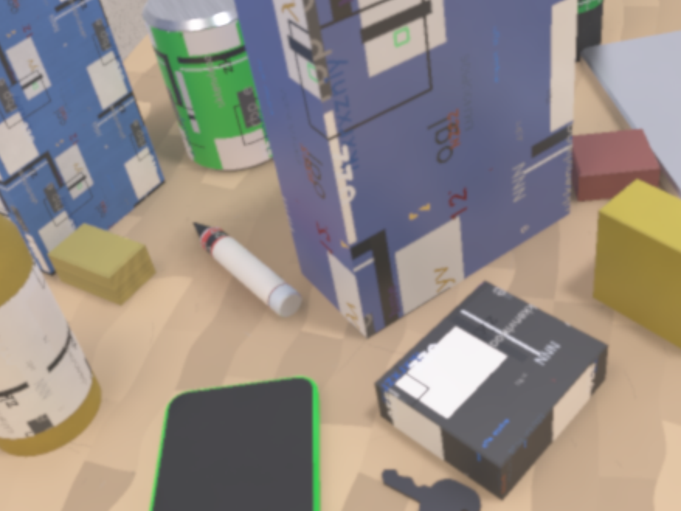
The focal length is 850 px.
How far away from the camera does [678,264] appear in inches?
14.68

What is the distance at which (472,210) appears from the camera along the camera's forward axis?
1.421 ft

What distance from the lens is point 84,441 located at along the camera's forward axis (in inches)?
16.59

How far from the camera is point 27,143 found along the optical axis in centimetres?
47.2

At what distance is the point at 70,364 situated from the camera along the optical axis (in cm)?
40.8

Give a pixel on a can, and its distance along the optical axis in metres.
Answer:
(208, 72), 0.512 metres

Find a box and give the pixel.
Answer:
(11,70)

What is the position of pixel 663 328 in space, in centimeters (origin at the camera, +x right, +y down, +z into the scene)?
(15.8, 3.6, 40.5)

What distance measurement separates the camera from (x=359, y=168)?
37.3 cm

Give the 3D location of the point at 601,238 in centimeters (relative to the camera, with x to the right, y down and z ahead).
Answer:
(12.8, -0.8, 40.5)

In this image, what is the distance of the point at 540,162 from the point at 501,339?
0.108 metres

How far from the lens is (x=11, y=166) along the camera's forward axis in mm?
468

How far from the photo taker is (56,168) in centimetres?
49.3
